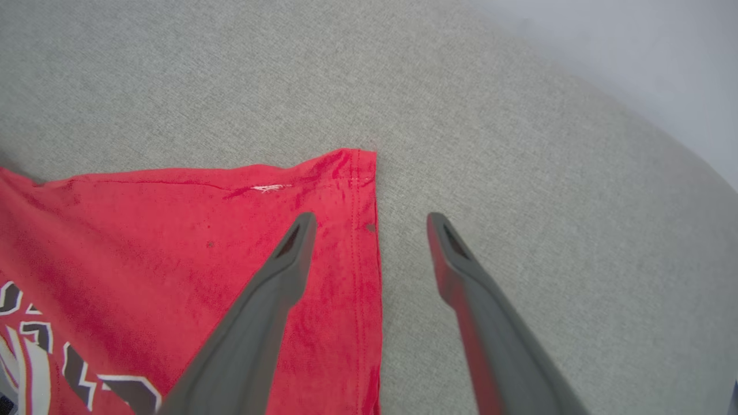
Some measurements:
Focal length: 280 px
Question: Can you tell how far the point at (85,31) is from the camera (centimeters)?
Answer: 21.9 centimeters

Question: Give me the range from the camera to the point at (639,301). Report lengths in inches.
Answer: 8.7 inches

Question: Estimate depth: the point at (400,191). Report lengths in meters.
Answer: 0.213 meters

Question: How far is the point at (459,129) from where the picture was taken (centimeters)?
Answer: 23.2 centimeters

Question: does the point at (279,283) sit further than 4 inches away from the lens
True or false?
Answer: False

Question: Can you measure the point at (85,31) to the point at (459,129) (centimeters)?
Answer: 31.9 centimeters

